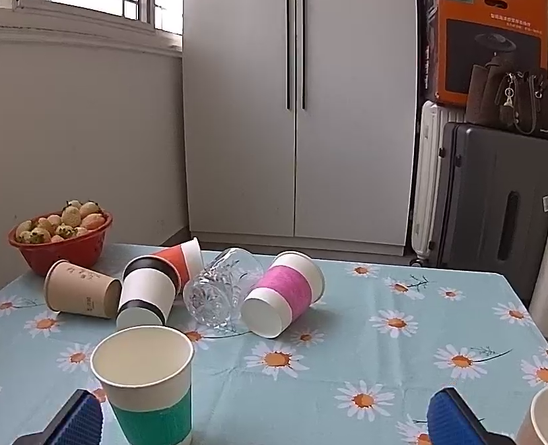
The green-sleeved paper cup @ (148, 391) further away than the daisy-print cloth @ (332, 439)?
No.

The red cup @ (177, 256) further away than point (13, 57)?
No.

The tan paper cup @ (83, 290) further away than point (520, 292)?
No.

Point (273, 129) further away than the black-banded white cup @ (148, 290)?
Yes.

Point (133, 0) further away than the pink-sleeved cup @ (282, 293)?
Yes.

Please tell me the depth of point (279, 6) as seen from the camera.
155.4 cm.

